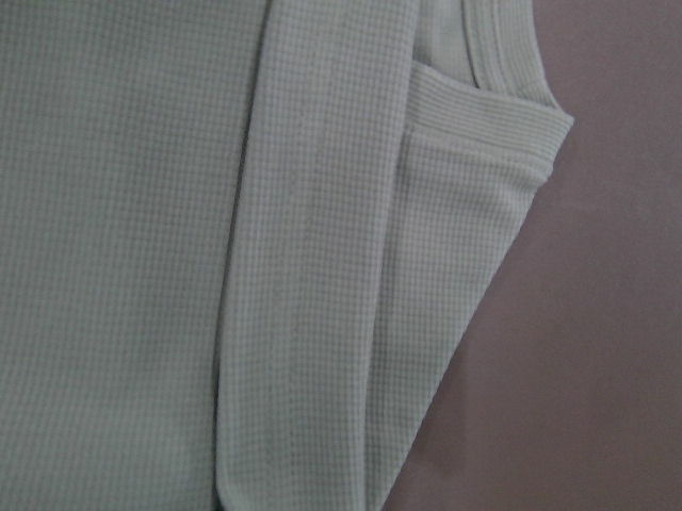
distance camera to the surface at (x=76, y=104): 5.1 in
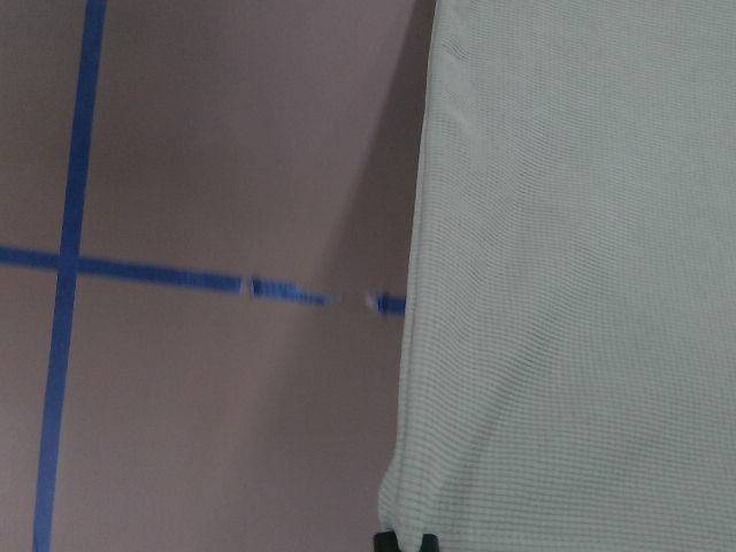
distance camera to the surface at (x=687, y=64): 11.2 in
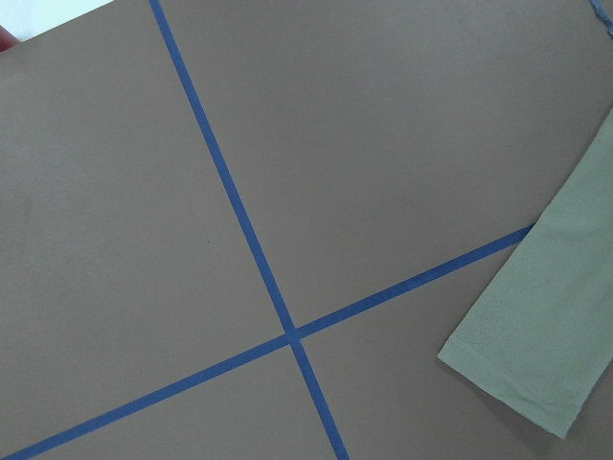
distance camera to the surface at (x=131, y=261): 16.8 in
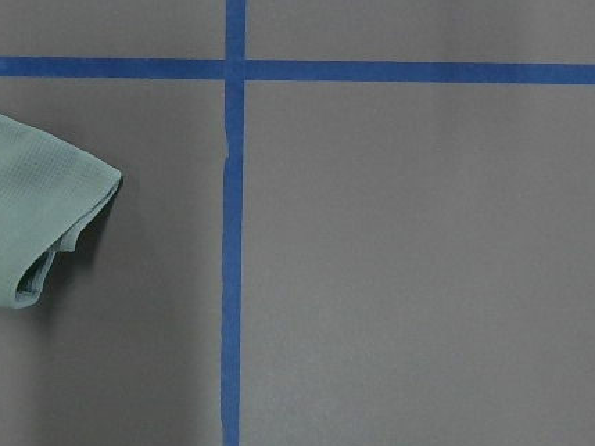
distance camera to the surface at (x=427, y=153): 12.8 in
